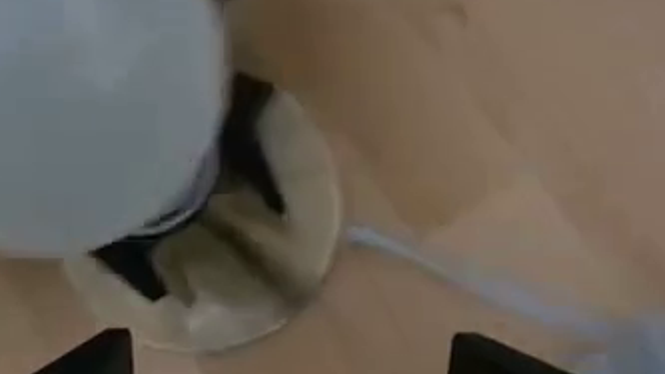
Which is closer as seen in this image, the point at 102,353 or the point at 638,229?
the point at 102,353

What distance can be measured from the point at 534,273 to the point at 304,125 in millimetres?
90

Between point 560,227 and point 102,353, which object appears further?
point 560,227

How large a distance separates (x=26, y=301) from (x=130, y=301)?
0.132ft

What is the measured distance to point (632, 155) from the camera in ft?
0.762

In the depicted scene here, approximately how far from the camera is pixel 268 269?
0.735ft

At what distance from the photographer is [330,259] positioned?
22.5 centimetres

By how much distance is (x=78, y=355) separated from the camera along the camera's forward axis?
0.285ft

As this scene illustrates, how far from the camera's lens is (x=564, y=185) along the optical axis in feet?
0.755

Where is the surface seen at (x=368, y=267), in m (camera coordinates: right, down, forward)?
(0.011, 0.027, 0.225)

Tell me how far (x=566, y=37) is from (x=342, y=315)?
123 millimetres

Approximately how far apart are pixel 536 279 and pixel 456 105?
0.065 metres

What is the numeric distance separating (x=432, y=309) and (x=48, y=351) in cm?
13.5

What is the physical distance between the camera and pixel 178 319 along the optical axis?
0.221 metres

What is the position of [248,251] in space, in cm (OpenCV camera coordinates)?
(-3.0, 2.2, 22.5)

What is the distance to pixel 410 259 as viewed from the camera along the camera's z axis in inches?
8.87

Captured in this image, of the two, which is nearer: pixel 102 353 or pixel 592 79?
pixel 102 353

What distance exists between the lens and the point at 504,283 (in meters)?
0.223

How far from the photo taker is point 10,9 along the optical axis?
91 mm

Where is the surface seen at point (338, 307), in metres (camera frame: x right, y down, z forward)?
(0.001, 0.041, 0.221)

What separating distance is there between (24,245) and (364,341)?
5.46 inches
